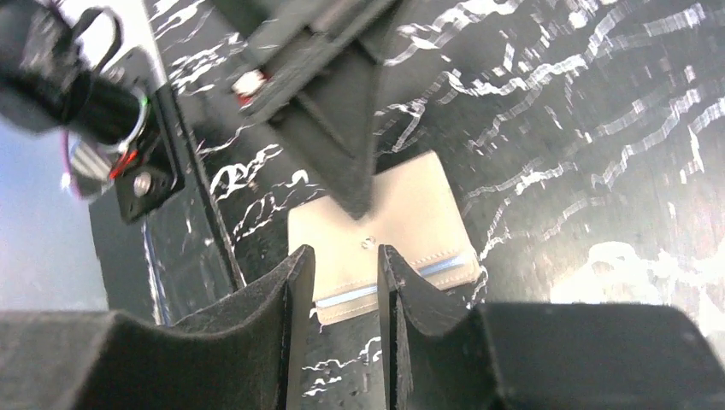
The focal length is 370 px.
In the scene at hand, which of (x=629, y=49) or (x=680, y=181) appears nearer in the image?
(x=680, y=181)

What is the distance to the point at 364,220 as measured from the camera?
0.220m

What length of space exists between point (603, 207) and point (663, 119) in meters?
0.058

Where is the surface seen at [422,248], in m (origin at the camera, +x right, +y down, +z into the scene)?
(0.033, 0.022, 0.203)

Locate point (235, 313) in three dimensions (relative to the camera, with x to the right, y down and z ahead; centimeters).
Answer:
(-2.7, 2.2, 7.9)

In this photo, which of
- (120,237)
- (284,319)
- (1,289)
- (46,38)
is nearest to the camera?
(284,319)

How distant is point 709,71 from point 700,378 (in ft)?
0.798

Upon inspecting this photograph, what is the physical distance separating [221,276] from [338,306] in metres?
0.115

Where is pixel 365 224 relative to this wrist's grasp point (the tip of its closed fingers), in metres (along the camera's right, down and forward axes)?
(0.009, -0.009, 0.070)

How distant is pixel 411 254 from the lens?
20.4 cm

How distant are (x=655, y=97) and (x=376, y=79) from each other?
0.155 m

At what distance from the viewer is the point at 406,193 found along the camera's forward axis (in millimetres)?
217

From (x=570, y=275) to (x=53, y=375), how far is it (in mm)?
213

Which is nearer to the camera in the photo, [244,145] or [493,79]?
[493,79]

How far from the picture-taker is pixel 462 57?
252 mm

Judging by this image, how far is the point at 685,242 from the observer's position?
179 millimetres

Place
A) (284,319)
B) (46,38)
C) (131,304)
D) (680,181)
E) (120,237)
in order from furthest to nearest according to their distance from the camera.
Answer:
(120,237), (131,304), (46,38), (680,181), (284,319)

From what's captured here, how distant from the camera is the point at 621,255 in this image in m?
0.187

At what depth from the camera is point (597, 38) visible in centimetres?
22.1

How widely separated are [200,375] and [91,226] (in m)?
0.387

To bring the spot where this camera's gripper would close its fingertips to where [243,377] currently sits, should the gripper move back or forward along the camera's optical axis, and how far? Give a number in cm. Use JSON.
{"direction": "back", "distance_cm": 8.5}

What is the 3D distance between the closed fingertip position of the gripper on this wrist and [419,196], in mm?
80

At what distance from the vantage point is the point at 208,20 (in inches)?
14.65

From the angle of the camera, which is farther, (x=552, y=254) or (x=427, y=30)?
(x=427, y=30)

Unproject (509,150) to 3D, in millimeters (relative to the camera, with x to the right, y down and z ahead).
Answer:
(88, -35, 223)

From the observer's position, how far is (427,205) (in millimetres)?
210

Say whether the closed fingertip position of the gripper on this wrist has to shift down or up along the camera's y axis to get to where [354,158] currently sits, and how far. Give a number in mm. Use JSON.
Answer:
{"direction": "up", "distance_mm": 44}
